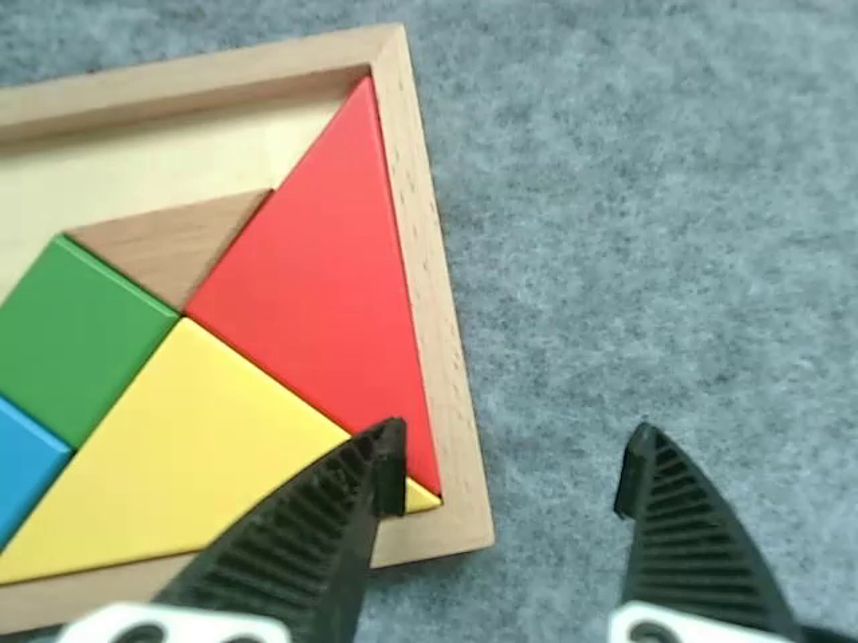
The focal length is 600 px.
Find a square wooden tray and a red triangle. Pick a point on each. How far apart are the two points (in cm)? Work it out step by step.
Square wooden tray: at (70, 130), depth ≈ 14.6 cm
Red triangle: at (304, 295), depth ≈ 13.4 cm
Gap in the image plane ≈ 7.1 cm
Depth gap = 14.6 − 13.4 = 1.2 cm
Total distance = √(gap in the image plane² + depth gap²) = √(7.1² + 1.2²) = 7.2 cm
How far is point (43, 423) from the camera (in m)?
0.130
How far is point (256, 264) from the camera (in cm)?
13.5
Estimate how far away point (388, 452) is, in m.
0.106
